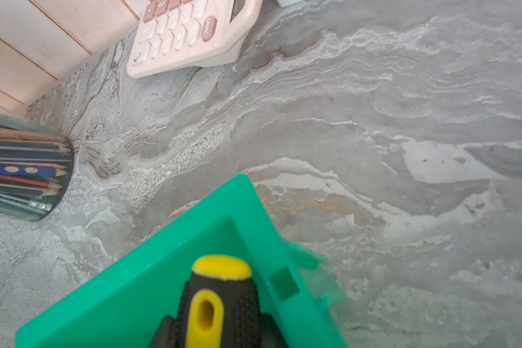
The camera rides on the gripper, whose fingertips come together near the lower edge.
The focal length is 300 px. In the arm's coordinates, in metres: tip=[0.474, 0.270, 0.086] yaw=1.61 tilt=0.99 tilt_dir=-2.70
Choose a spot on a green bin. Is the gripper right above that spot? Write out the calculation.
Green bin: pixel (86, 338)
Going straight down, the gripper lands at: (222, 333)
Error right in the image ≈ -0.063 m
Error up in the image ≈ -0.005 m
Image right, in the arm's axes = (cos(yaw), sin(yaw)) = (cos(1.61), sin(1.61)) = (-0.039, 0.999)
Image up, in the arm's axes = (-sin(yaw), cos(yaw)) = (-0.999, -0.039)
Move = error right × image right + error up × image up = -0.063 × (-0.039, 0.999) + (-0.005) × (-0.999, -0.039) = (0.007, -0.063) m
New position = tip + move = (0.474, 0.270) + (0.007, -0.063) = (0.481, 0.207) m
Length of the move = √(0.007² + (-0.063)²) = 0.063 m
Lined up (within 0.02 m)? 0.063 ≥ 0.02, so no
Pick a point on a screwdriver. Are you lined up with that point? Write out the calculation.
Screwdriver: pixel (219, 332)
Going straight down, the gripper lands at: (222, 333)
Error right in the image ≈ 0.010 m
Error up in the image ≈ 0.002 m
Image right, in the arm's axes = (cos(yaw), sin(yaw)) = (cos(1.61), sin(1.61)) = (-0.039, 0.999)
Image up, in the arm's axes = (-sin(yaw), cos(yaw)) = (-0.999, -0.039)
Move = error right × image right + error up × image up = 0.010 × (-0.039, 0.999) + 0.002 × (-0.999, -0.039) = (-0.002, 0.010) m
New position = tip + move = (0.474, 0.270) + (-0.002, 0.010) = (0.472, 0.280) m
Length of the move = √((-0.002)² + 0.010²) = 0.010 m
Lined up (within 0.02 m)? 0.010 < 0.02, so yes
